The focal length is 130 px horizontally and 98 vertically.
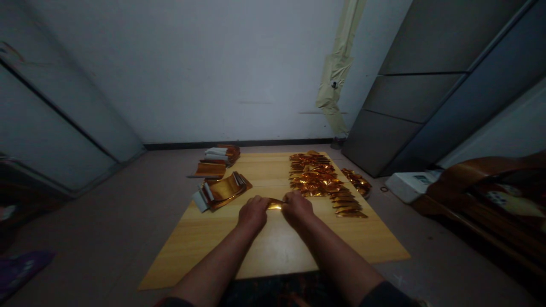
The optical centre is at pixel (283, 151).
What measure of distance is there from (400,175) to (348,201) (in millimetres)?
985

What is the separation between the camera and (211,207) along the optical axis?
41.5cm

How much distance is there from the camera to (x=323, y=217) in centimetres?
41.3

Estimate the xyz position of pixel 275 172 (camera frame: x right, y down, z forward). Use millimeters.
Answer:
(-34, 127, 605)

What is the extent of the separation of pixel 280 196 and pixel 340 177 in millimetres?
284

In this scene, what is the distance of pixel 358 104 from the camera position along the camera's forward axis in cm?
173.0

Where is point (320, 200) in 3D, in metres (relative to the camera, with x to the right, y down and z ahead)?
(0.130, 0.227, 0.465)

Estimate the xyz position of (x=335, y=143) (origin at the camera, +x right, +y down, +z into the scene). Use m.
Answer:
(0.756, -0.154, 1.940)

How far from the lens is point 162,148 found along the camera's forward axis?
1864 millimetres

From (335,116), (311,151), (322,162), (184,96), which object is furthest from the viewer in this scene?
(335,116)

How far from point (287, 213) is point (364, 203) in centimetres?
27.6

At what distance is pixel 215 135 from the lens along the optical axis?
5.585 feet

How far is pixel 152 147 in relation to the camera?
1.785 m

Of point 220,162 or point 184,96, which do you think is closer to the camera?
point 220,162

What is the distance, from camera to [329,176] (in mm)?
546

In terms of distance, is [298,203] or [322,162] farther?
[322,162]

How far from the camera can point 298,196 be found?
1.345 feet

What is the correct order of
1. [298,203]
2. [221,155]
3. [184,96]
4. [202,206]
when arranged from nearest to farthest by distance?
[298,203] → [202,206] → [221,155] → [184,96]

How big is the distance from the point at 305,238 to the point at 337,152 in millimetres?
1584

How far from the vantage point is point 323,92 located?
4.706 ft

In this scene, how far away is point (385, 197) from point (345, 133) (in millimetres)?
1231

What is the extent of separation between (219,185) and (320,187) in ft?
1.252

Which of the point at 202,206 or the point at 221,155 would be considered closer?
the point at 202,206
